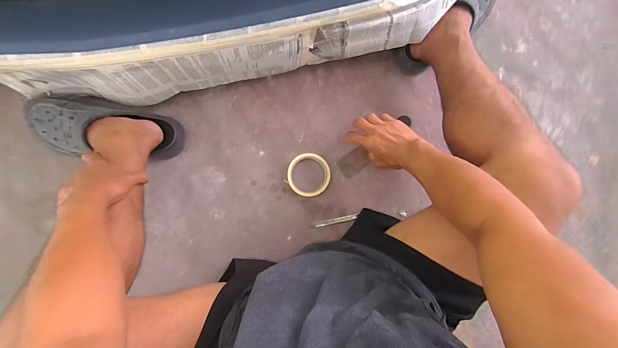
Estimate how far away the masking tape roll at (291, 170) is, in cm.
64.7
